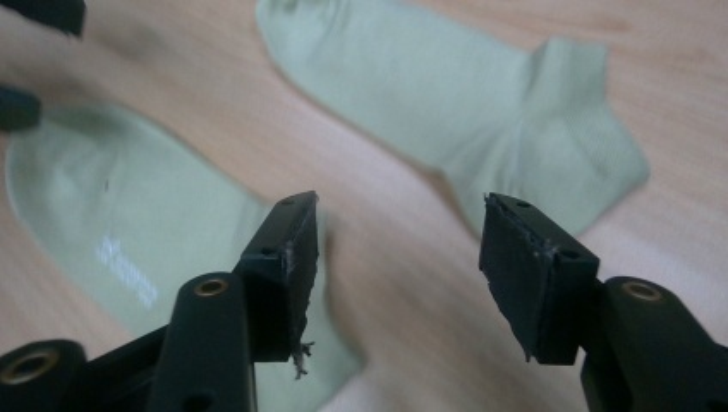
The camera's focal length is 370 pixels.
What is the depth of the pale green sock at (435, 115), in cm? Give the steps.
Real size: about 16.3 cm
Opposite edges: (294, 83), (646, 163)
Apparent size = sqrt((646 - 294)^2 + (163 - 83)^2) = 361 px
Distance from the camera = focal length * real size / apparent size = 370 * 16.3 / 361 = 16.7 cm
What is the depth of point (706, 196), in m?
0.146
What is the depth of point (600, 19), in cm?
17.9
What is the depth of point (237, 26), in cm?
21.0
